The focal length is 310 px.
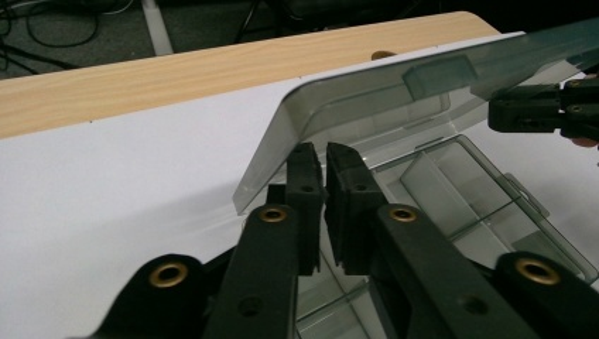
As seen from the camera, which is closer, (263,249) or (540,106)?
(263,249)

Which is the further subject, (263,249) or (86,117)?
(86,117)

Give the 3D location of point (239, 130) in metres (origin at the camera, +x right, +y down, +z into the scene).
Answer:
(-0.054, -0.035, 0.274)

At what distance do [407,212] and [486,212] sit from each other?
18.0cm

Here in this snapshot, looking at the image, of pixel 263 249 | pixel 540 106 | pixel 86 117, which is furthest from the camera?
pixel 86 117

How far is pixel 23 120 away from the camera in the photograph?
26.9 cm

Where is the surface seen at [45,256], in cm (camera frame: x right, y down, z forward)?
(-16.1, 5.5, 19.3)

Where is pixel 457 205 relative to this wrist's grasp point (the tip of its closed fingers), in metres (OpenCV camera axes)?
(0.102, 0.023, 0.105)

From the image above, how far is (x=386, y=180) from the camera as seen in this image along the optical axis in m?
0.25

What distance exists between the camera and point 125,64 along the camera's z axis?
1.075 feet

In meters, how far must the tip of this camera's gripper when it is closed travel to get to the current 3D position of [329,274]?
0.12

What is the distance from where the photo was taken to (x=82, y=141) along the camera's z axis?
243 millimetres

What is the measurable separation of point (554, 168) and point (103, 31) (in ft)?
5.05

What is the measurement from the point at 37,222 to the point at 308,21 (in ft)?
2.77

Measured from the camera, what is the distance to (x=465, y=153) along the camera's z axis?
24.3cm

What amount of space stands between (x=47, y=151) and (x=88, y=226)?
7.7 cm

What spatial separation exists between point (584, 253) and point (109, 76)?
1.540 feet

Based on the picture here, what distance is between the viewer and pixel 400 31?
455mm

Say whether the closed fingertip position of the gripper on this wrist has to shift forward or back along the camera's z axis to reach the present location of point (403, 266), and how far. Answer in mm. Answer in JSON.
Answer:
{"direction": "back", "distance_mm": 54}

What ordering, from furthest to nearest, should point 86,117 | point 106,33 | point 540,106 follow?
point 106,33, point 86,117, point 540,106

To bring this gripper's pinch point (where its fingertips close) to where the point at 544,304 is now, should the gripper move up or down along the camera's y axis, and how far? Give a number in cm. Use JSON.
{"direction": "down", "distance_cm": 2.0}

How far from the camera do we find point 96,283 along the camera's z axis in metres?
0.19

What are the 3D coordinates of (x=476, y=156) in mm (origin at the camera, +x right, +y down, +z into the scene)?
(140, -11, 241)

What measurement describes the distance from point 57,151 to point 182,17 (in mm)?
1400

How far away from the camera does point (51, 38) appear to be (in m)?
1.19

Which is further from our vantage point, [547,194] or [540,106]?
[547,194]

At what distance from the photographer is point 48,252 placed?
19.4 cm
